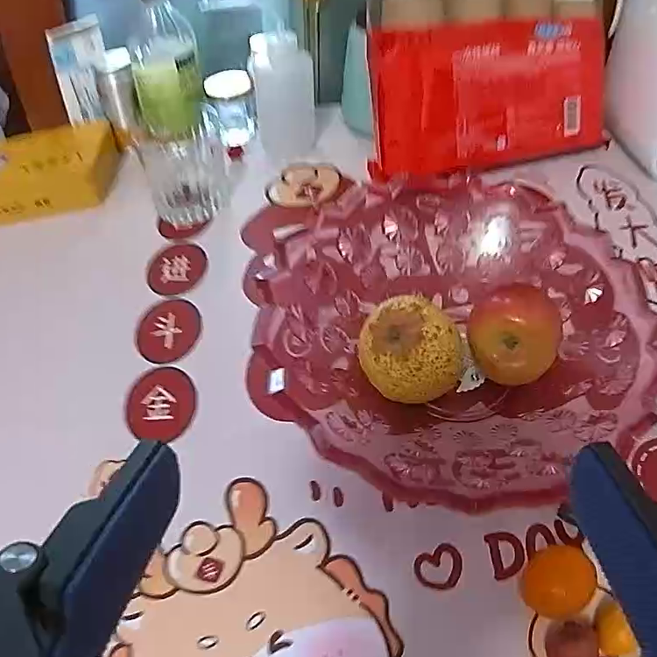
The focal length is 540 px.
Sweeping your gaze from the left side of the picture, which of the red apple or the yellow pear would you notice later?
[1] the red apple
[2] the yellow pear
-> 1
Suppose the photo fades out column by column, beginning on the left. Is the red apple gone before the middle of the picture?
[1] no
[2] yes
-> 1
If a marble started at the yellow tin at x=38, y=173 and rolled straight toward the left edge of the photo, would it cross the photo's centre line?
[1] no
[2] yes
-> 1
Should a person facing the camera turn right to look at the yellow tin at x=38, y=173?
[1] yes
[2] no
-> 1
